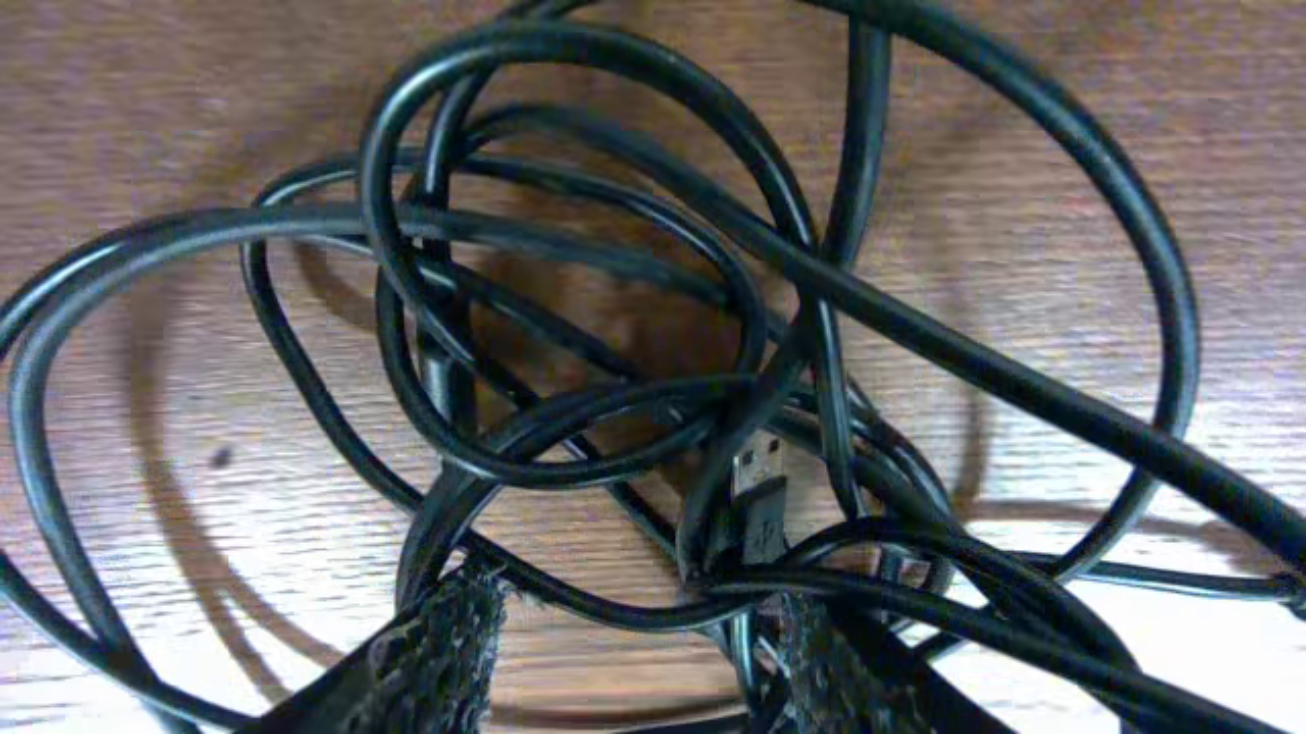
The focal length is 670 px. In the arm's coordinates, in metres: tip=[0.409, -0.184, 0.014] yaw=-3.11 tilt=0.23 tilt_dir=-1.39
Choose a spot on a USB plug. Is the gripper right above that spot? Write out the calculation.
USB plug: pixel (758, 472)
Spot straight below the gripper: (654, 530)
Offset right in the image ≈ 0.017 m
Offset up in the image ≈ 0.013 m
Image right, in the arm's axes = (cos(yaw), sin(yaw)) = (cos(-3.11), sin(-3.11)) = (-1.000, -0.032)
Image up, in the arm's axes = (-sin(yaw), cos(yaw)) = (0.032, -1.000)
Move = offset right * image right + offset up * image up = 0.017 * (-1.000, -0.032) + 0.013 * (0.032, -1.000) = (-0.017, -0.014) m
Target = tip + move = (0.409, -0.184) + (-0.017, -0.014) = (0.392, -0.198) m
Distance to move = sqrt((-0.017)^2 + (-0.014)^2) = 0.022 m
Lined up (within 0.02 m)? 0.022 >= 0.02, so no
